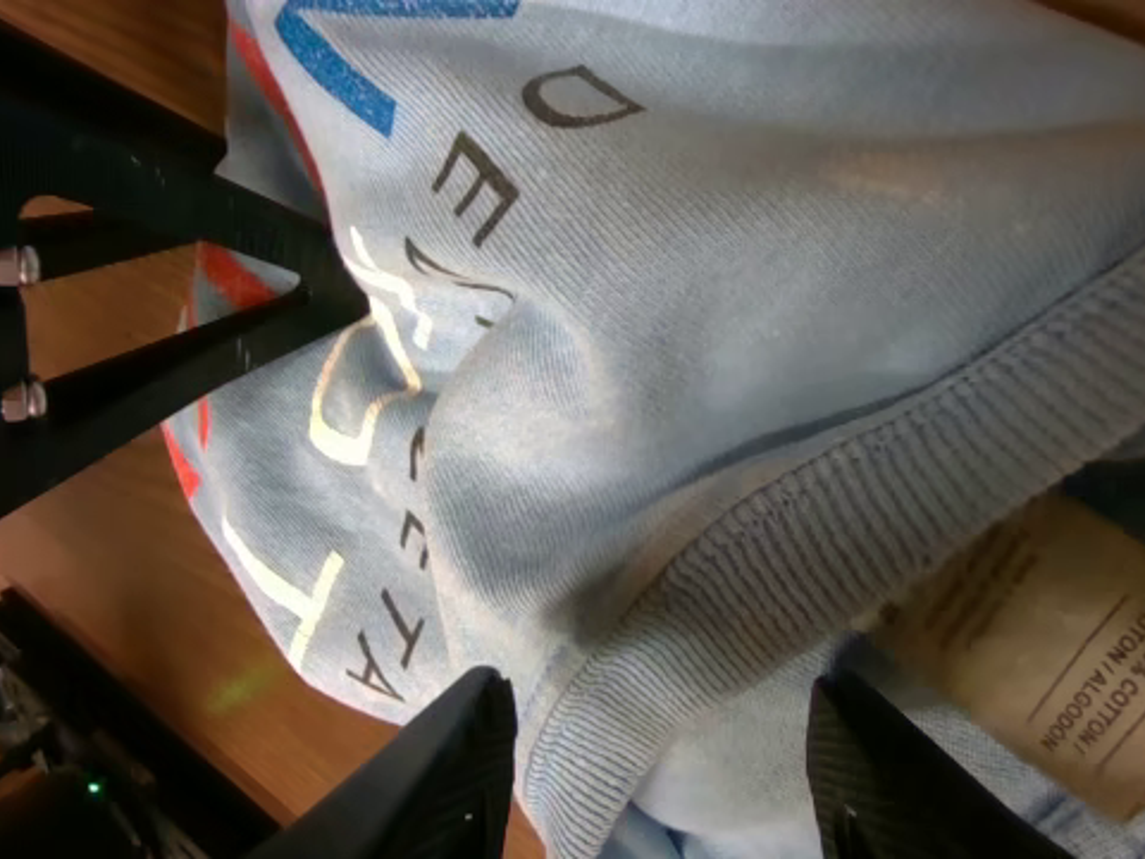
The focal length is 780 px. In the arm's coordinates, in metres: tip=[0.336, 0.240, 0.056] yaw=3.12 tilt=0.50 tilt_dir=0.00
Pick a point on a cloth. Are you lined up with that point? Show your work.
Cloth: at (821, 270)
Where the gripper would land: (676, 685)
Error right in the picture: about 0.010 m
Error up in the picture: about 0.052 m
Picture right, in the arm's axes = (cos(yaw), sin(yaw)) = (cos(3.12), sin(3.12)) = (-1.000, 0.022)
Picture up, in the arm's axes = (-sin(yaw), cos(yaw)) = (-0.022, -1.000)
Move = error right * picture right + error up * picture up = 0.010 * (-1.000, 0.022) + 0.052 * (-0.022, -1.000) = (-0.011, -0.052) m
Goal = tip + move = (0.336, 0.240) + (-0.011, -0.052) = (0.325, 0.188) m
Distance to move = sqrt((-0.011)^2 + (-0.052)^2) = 0.053 m
Lined up (within 0.02 m)? 0.053 >= 0.02, so no
